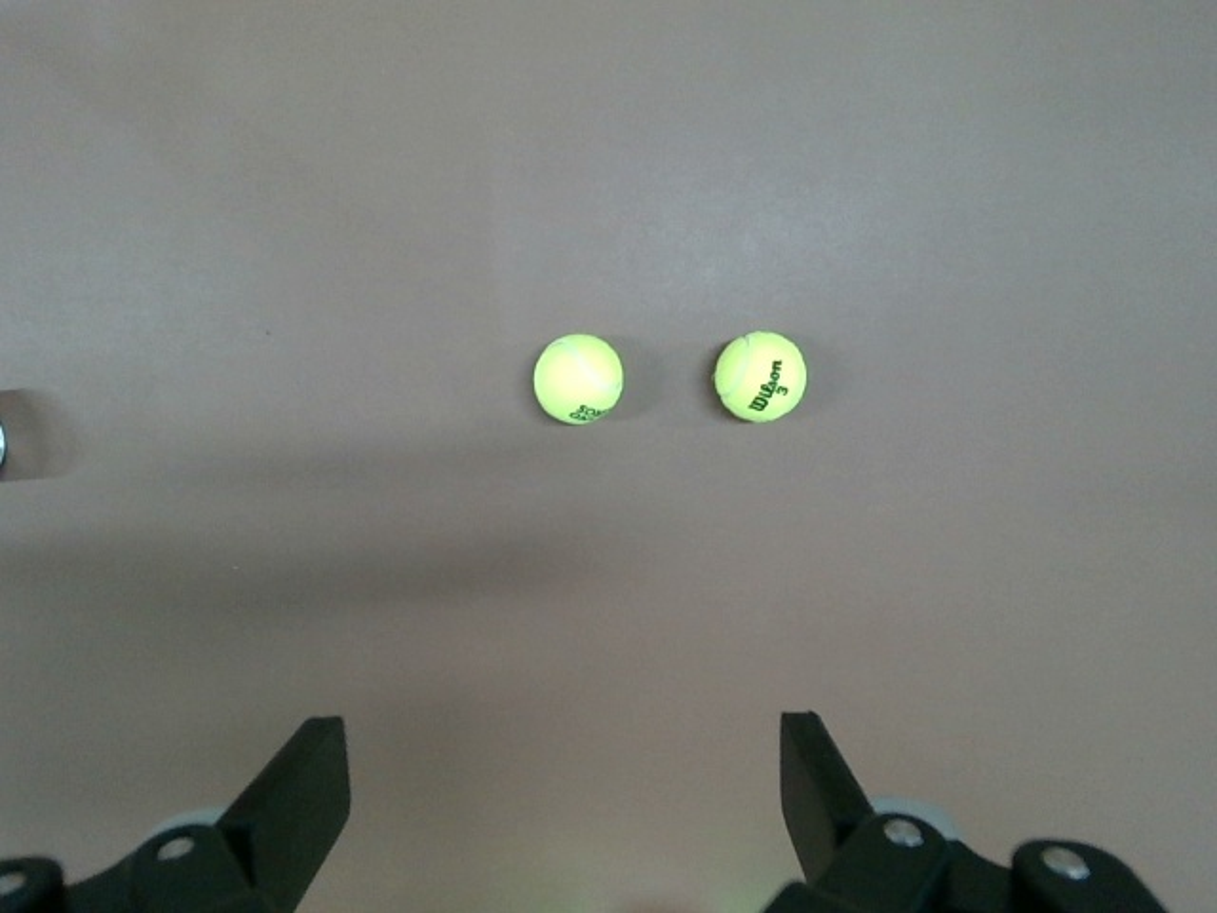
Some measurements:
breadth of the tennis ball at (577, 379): 6 cm.
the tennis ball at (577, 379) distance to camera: 53 cm.
